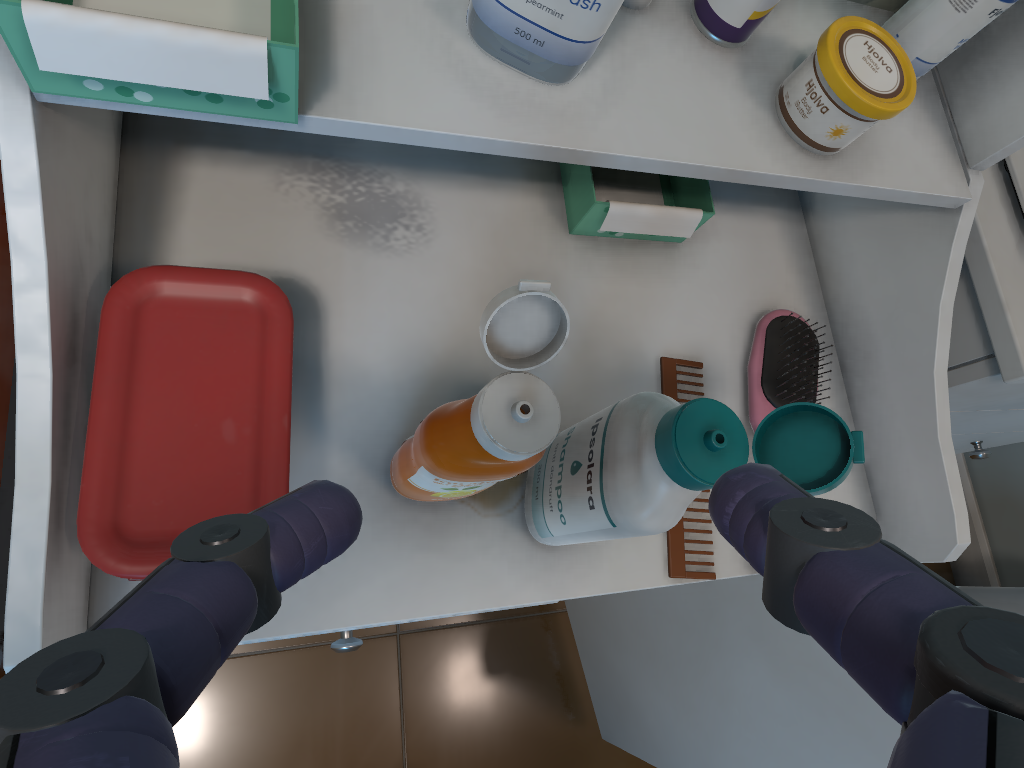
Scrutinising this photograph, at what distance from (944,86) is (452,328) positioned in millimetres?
425

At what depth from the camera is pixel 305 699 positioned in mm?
1052

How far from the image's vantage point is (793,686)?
647mm

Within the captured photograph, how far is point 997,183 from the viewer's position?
2.025ft

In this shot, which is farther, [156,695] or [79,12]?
[79,12]

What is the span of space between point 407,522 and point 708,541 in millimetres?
233

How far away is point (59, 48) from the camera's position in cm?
24.7

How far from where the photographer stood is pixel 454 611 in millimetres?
418

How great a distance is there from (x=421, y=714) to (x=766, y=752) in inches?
24.21

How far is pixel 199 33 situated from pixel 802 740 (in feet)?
2.519

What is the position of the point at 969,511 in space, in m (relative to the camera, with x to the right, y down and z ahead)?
(1.102, 0.307, 1.527)

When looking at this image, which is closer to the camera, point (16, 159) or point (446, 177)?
point (16, 159)

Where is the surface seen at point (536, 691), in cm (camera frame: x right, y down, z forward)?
(4.5, 56.9, 117.3)

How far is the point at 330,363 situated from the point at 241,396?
9.1 centimetres

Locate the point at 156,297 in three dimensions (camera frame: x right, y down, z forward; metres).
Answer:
(-0.197, -0.048, 0.352)

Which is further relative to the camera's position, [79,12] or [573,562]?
[573,562]

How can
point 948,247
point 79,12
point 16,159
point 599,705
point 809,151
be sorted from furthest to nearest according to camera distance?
point 599,705
point 948,247
point 809,151
point 16,159
point 79,12

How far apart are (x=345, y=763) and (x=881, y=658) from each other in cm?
117.3

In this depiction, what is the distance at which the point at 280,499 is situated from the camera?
0.127 metres

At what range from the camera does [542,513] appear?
0.414 metres

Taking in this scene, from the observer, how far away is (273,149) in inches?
18.40

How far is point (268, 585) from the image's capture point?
113 mm

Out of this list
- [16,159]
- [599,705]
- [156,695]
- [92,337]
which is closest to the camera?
[156,695]
